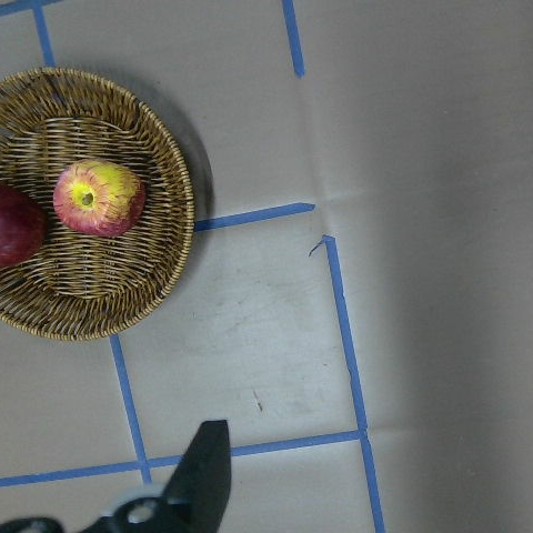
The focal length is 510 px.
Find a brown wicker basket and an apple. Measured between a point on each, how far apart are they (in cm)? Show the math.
Brown wicker basket: at (84, 288), depth ≈ 52.1 cm
Apple: at (100, 197), depth ≈ 44.7 cm
Gap in the image plane ≈ 9.7 cm
Depth gap = 52.1 - 44.7 = 7.4 cm
Distance = √(gap in the image plane² + depth gap²) = √(9.7² + 7.4²) = 12.2 cm
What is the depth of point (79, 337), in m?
0.493
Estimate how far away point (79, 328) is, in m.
0.502
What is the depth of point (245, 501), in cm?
54.3
